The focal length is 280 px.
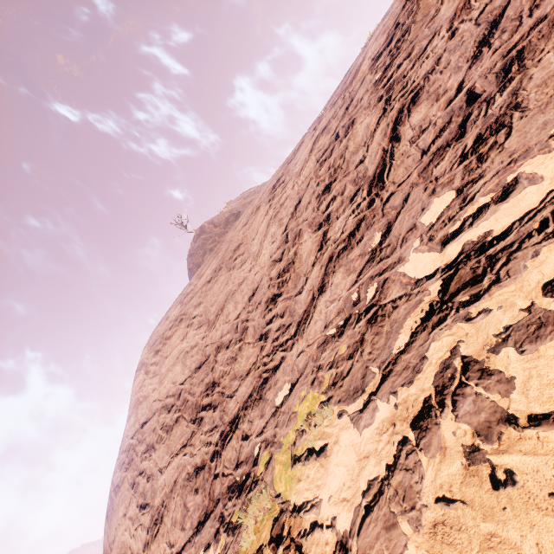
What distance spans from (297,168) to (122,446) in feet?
39.2

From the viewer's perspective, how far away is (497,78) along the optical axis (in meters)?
3.35

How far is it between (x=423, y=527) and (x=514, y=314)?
134cm

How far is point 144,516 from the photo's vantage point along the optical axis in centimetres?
692

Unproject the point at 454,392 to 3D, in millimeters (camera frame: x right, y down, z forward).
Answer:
(1156, 751, 1801)

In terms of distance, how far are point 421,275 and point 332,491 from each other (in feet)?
7.20

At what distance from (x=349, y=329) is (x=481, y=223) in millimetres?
1972

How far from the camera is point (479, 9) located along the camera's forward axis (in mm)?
4266

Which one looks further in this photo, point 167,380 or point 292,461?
point 167,380

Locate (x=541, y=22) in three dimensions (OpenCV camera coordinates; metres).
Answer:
(2.94, -2.83, 3.08)

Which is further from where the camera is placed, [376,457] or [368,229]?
[368,229]

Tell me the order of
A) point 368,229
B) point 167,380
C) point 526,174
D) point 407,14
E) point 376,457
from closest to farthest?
1. point 376,457
2. point 526,174
3. point 368,229
4. point 407,14
5. point 167,380

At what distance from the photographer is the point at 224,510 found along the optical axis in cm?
457

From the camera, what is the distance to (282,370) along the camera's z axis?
522cm

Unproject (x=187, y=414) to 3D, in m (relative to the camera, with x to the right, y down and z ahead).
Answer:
(-2.56, 3.92, 7.91)

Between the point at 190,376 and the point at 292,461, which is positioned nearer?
the point at 292,461

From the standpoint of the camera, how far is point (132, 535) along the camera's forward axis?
705 cm

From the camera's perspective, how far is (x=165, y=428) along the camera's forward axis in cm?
838

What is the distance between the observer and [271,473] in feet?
12.3

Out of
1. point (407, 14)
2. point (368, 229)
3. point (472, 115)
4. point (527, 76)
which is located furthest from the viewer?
point (407, 14)

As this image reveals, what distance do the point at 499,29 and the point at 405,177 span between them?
2.06m

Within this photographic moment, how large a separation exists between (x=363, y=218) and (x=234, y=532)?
5209 mm

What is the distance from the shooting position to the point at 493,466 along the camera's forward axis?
1.33 meters
